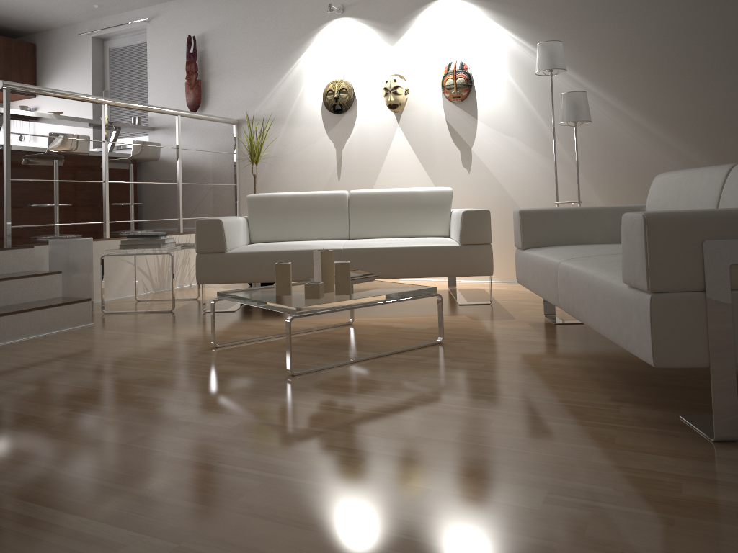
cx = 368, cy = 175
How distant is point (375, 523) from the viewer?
123cm

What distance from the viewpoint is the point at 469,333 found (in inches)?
118

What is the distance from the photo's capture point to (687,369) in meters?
2.25

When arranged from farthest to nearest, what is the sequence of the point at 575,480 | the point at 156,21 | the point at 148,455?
1. the point at 156,21
2. the point at 148,455
3. the point at 575,480

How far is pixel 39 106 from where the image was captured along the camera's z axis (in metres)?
7.40

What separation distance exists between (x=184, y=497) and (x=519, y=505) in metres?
0.71

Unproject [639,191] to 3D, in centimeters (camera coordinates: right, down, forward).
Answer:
(189, 11, 442)

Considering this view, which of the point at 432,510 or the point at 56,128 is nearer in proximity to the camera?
the point at 432,510

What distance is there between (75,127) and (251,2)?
2.69m

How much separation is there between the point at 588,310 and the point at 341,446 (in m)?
0.95

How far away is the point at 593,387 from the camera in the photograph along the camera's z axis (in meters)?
2.07

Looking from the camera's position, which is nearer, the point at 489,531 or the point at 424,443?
the point at 489,531

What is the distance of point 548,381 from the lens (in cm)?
216

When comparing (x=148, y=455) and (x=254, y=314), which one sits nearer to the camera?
(x=148, y=455)

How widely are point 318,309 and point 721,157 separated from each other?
316 centimetres

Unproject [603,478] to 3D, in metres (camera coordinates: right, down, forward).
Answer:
(0.52, 0.67, 1.39)

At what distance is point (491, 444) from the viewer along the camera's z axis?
1611 mm

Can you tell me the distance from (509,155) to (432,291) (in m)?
2.30

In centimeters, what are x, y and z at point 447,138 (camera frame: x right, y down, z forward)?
(63, -30, 508)

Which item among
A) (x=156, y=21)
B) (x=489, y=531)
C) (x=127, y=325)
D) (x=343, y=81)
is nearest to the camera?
(x=489, y=531)

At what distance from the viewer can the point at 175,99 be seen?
6432mm

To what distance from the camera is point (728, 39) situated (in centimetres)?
419

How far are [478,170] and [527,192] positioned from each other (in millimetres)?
415
